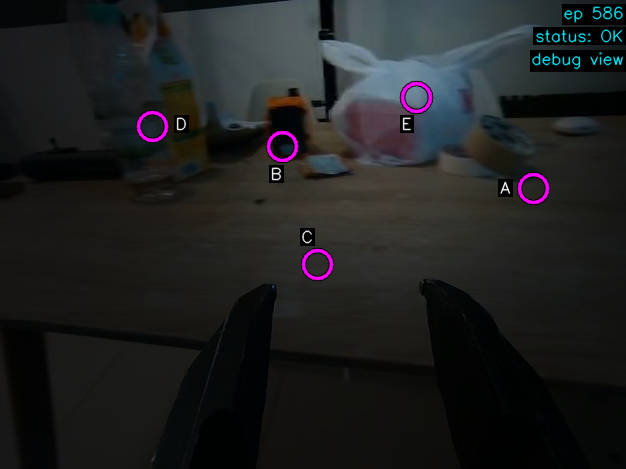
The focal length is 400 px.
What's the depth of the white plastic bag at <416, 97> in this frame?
0.52 metres
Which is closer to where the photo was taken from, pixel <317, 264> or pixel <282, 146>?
pixel <317, 264>
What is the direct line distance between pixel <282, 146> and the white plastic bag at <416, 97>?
0.20 metres
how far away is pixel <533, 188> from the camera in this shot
0.45 metres
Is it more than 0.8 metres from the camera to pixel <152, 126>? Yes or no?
no
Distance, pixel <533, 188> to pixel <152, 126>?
0.44 metres
